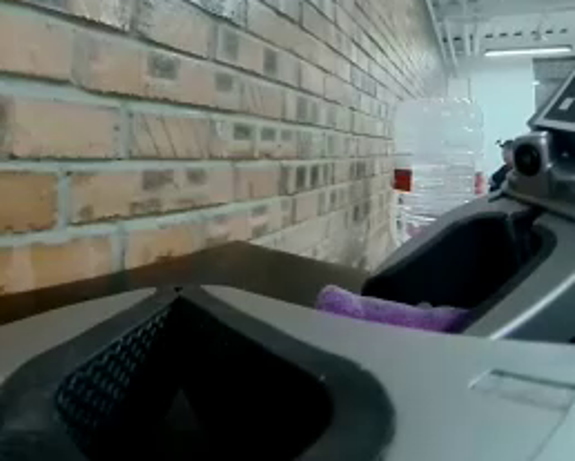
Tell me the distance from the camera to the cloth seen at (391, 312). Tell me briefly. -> The depth is 17.1 centimetres.
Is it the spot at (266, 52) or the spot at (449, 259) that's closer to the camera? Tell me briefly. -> The spot at (449, 259) is nearer the lens.
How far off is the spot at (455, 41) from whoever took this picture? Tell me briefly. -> 407.7 centimetres or so.
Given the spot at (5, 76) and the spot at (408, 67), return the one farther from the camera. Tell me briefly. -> The farther one is the spot at (408, 67).
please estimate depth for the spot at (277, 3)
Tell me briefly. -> Close to 46.9 centimetres.
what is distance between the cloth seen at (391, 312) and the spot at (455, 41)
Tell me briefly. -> Roughly 510.9 centimetres.
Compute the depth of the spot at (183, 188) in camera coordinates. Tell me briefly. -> It's roughly 36.9 centimetres from the lens.
